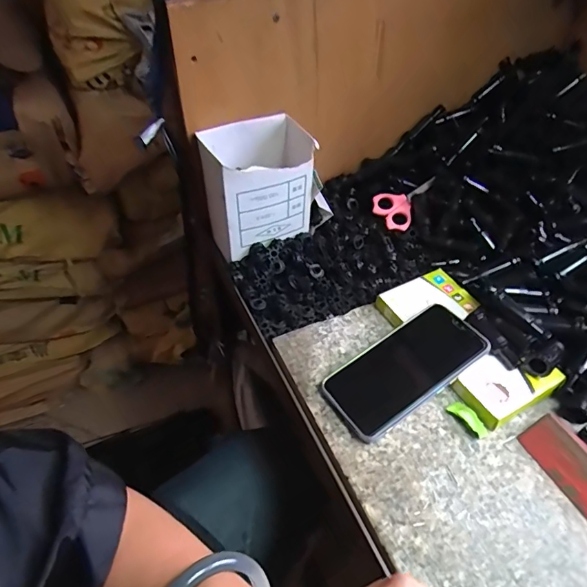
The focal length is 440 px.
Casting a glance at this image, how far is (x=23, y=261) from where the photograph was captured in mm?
1005

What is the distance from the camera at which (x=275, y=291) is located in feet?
1.765

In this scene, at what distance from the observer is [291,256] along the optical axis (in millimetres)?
556

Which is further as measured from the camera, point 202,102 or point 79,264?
point 79,264

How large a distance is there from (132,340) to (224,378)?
1.795 ft

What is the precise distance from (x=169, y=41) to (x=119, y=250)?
689 millimetres

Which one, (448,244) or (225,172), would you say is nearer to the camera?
(225,172)

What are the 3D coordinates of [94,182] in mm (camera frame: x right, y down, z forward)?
(-409, -227, 905)

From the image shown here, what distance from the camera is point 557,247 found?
1.603ft

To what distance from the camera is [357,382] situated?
423 millimetres

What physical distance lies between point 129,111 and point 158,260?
1.224 ft

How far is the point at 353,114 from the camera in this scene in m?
0.633

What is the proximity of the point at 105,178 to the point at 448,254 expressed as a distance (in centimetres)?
71.0

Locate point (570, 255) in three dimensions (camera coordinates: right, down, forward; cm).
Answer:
(30.2, -4.1, 48.1)

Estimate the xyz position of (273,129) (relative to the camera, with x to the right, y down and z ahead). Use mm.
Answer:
(-25, -209, 562)

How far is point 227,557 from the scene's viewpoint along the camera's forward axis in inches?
9.14

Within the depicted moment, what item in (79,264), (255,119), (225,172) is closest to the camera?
(225,172)

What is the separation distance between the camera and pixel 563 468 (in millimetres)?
369

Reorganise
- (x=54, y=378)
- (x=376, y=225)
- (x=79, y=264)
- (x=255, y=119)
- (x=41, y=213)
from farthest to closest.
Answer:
(x=54, y=378) → (x=79, y=264) → (x=41, y=213) → (x=376, y=225) → (x=255, y=119)

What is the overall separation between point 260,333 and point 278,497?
0.181 metres

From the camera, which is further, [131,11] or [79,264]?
[79,264]

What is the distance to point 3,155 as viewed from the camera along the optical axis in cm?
82.5

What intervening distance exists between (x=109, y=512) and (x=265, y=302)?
0.979ft
